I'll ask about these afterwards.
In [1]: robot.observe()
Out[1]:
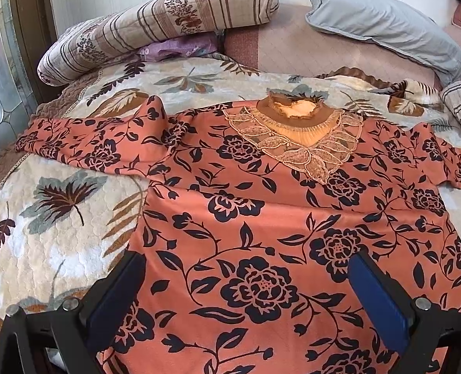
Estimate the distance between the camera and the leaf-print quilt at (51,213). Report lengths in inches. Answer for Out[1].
11.1 inches.
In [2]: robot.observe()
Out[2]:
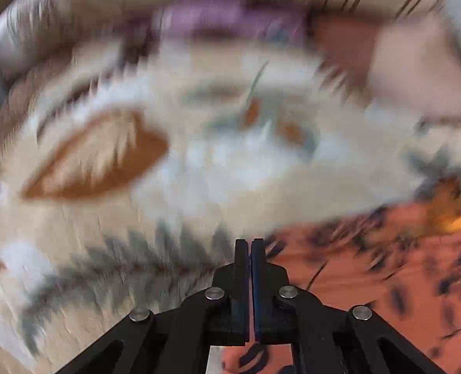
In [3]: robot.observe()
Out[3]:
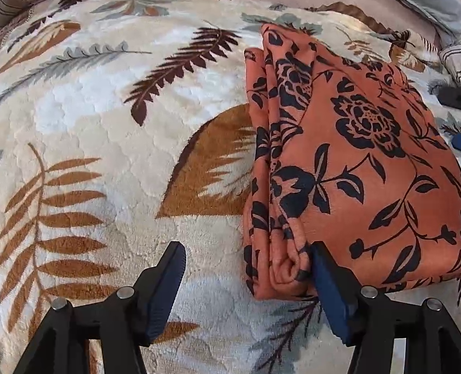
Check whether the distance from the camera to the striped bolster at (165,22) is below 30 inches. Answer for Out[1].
Yes.
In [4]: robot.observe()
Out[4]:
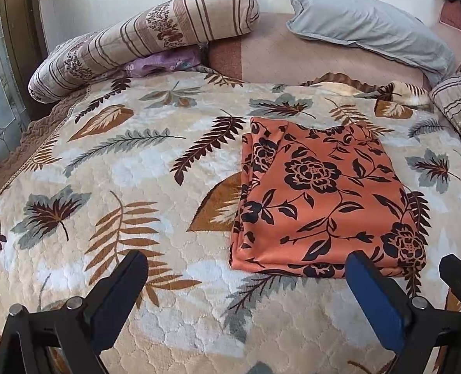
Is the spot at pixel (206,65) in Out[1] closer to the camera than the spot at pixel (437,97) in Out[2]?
No.
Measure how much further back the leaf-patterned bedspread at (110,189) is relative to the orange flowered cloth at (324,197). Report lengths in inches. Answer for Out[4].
3.0 inches.
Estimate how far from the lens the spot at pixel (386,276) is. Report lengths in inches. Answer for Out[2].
5.4 inches.
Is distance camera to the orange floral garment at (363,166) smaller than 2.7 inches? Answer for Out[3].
No.
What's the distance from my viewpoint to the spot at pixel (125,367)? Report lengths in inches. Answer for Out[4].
6.7 inches.
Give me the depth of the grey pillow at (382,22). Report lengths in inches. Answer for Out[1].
16.9 inches.
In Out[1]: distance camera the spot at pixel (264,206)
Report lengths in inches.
10.9 inches.
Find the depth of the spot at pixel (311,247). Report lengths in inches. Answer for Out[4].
8.8 inches.
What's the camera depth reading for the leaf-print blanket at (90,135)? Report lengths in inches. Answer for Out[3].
6.9 inches.
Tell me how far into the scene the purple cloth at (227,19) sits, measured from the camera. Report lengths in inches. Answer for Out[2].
9.0 inches.
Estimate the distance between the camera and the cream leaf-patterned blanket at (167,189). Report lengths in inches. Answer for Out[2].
7.2 inches.
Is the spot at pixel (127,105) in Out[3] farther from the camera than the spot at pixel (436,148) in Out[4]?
No.
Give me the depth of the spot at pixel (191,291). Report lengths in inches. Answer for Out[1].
8.7 inches.
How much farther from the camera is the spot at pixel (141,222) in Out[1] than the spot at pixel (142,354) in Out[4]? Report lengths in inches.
3.3 inches.
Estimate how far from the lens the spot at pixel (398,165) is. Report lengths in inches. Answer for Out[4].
15.1 inches.
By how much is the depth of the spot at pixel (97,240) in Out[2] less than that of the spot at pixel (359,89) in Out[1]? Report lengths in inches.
15.7 inches.
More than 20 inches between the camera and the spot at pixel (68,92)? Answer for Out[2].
No.
